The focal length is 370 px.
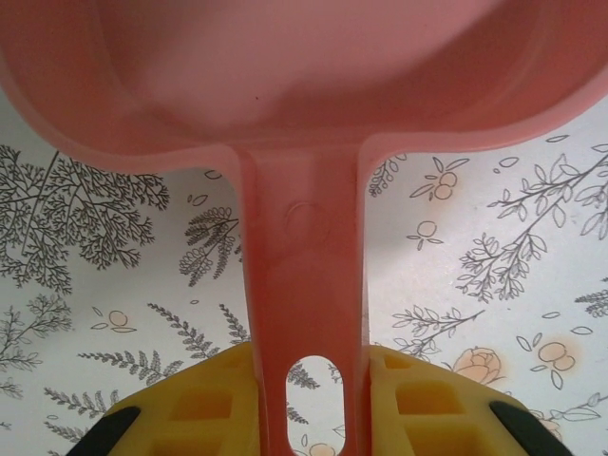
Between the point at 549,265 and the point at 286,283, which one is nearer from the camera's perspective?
the point at 286,283

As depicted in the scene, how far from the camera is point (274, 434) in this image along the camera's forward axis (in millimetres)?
78

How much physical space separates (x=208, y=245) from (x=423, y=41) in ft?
0.299

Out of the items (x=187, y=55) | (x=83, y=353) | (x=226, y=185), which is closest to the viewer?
(x=187, y=55)

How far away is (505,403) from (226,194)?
95 millimetres

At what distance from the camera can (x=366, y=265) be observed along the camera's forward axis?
0.125m

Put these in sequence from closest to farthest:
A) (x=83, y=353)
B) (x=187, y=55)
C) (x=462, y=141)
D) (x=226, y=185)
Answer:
(x=462, y=141) < (x=187, y=55) < (x=226, y=185) < (x=83, y=353)

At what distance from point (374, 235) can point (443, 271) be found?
0.026m

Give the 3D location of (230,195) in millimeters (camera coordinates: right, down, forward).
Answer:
(-25, -11, 122)

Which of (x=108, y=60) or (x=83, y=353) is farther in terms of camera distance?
(x=83, y=353)

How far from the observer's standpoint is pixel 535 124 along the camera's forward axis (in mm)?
65

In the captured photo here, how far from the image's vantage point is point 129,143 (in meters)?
0.092

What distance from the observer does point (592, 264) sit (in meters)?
0.116

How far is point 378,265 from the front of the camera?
4.90 inches

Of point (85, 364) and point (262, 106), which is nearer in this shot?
point (262, 106)

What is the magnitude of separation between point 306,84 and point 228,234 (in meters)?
0.056

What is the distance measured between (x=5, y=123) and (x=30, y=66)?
0.057 meters

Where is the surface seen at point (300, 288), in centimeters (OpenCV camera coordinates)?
(-0.1, 1.2, 7.5)

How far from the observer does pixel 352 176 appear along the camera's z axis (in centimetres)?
7.0

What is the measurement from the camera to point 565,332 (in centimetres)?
12.5

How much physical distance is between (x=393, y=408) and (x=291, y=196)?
42mm

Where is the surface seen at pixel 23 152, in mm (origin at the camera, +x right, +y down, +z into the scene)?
(-97, -26, 126)

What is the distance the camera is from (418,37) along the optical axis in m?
0.096
